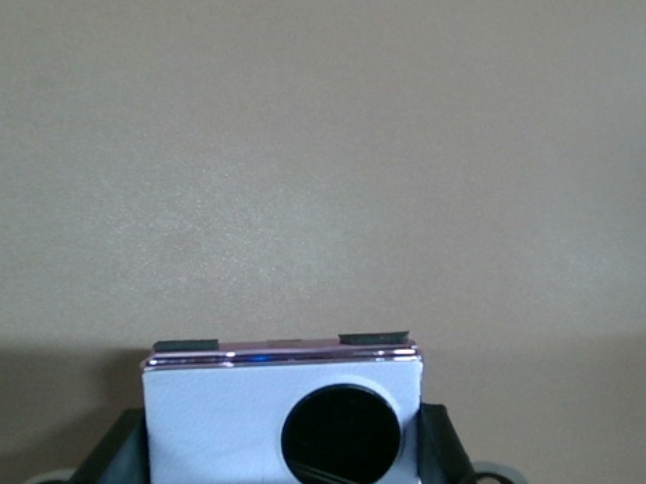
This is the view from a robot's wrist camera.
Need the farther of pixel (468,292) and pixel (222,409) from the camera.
pixel (468,292)
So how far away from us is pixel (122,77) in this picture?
about 180 millimeters
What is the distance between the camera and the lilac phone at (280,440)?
about 144 millimeters
